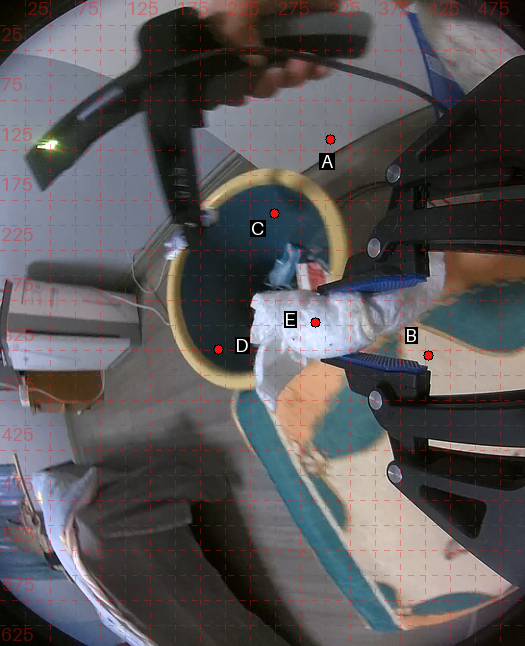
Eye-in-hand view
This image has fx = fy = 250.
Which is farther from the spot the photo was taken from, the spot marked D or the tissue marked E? the spot marked D
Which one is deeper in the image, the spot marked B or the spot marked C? the spot marked C
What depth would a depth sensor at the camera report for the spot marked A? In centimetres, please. 43.7 cm
